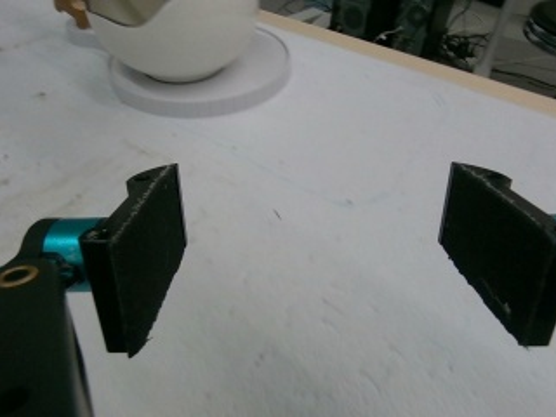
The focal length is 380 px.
From where the picture was taken, pixel (80, 230) is about 8.3cm away.
When pixel (44, 258) and pixel (343, 99) are compared by camera distance, the farther is pixel (343, 99).
Given pixel (218, 280) and pixel (405, 136), the farther one from the lens is pixel (405, 136).
The depth of pixel (553, 268) is 7.1cm.
Measured in 3D, the distance from pixel (553, 268) to pixel (80, 230) is 9.7cm.
The photo places pixel (549, 40) at a depth of 74.5cm.
